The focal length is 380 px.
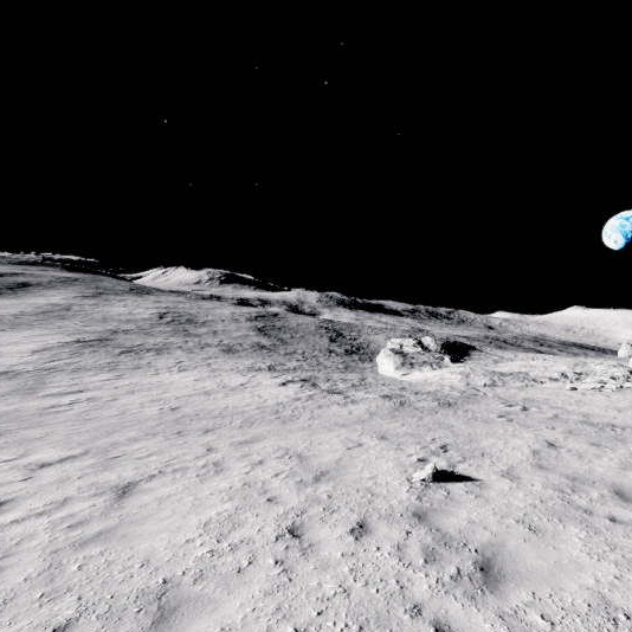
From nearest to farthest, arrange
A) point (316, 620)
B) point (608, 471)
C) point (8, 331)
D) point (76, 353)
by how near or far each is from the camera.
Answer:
point (316, 620)
point (608, 471)
point (76, 353)
point (8, 331)

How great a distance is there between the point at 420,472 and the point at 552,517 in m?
2.72

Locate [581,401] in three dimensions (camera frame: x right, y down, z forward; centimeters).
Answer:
(1337, 437, 1860)

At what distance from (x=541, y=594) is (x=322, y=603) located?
2567 millimetres

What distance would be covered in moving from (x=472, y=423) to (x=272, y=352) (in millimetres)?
42791

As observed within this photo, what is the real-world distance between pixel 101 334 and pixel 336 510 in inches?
2295

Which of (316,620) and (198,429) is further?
(198,429)

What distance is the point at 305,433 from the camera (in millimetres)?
12666

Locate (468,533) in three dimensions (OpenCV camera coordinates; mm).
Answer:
(2393, 3425, 5867)

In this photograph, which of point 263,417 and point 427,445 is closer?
point 427,445

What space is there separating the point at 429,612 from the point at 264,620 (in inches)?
71.9

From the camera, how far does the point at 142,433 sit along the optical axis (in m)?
12.9

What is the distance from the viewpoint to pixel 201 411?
16.9m

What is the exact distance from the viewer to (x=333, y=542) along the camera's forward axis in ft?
18.9

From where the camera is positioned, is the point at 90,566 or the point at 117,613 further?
the point at 90,566

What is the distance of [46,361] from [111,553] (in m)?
38.8

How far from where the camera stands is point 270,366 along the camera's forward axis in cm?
4187

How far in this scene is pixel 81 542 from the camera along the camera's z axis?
6.05 m

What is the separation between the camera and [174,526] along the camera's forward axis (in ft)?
21.3

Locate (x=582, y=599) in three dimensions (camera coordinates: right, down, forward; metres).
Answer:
(3.05, 3.25, 4.23)

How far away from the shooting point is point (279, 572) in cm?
507

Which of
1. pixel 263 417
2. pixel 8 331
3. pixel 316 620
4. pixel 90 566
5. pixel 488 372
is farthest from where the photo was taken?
pixel 8 331

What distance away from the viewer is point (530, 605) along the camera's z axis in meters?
4.19
